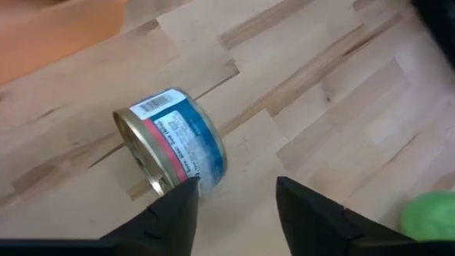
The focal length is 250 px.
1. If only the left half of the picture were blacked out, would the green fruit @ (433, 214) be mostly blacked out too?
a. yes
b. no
b
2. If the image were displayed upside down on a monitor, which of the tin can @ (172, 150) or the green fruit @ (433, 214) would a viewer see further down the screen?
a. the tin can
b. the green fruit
a
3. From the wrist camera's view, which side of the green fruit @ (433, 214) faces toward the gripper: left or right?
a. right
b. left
b
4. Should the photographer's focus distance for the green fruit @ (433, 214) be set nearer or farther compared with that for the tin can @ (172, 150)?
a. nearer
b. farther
b
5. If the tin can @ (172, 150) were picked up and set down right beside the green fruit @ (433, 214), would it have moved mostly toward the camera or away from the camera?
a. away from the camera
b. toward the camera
a
